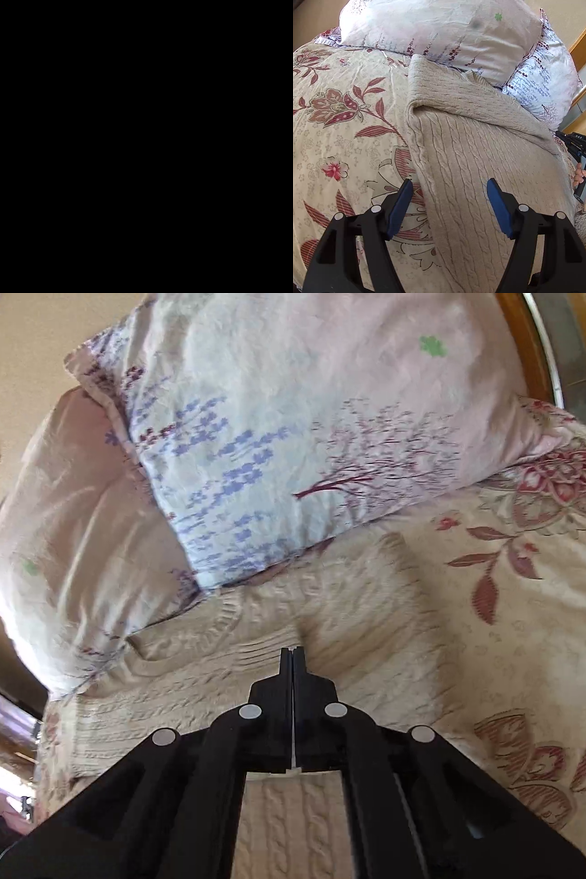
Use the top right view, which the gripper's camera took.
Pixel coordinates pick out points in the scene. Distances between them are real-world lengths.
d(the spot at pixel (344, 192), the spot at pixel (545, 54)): 0.61 metres.
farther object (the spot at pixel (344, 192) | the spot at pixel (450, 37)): The spot at pixel (450, 37).
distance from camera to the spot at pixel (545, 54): 0.29 metres.
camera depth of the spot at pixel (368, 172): 0.11 metres.
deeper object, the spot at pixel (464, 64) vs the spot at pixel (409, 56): The spot at pixel (464, 64).
